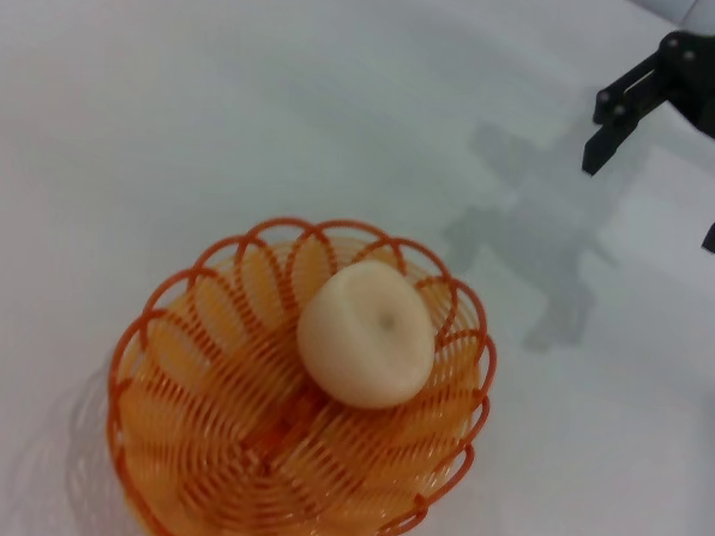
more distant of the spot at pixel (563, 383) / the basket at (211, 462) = spot at pixel (563, 383)
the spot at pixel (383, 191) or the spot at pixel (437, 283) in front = spot at pixel (437, 283)
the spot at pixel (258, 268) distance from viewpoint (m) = 0.329
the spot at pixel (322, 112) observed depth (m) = 0.485
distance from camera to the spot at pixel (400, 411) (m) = 0.321
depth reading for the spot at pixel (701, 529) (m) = 0.348
